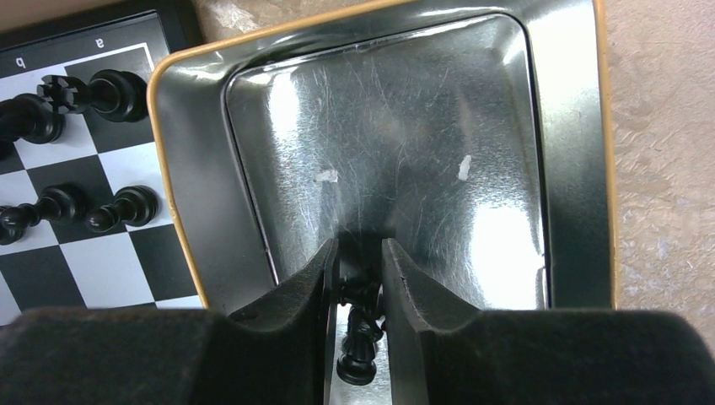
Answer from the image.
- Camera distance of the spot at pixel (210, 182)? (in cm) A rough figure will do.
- 13cm
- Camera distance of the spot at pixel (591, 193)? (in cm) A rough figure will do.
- 10cm
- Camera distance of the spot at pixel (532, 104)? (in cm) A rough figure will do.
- 13cm
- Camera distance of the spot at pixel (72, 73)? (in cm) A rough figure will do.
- 13cm
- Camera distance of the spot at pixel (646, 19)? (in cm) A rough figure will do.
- 12cm
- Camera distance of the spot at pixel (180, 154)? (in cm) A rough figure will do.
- 11cm
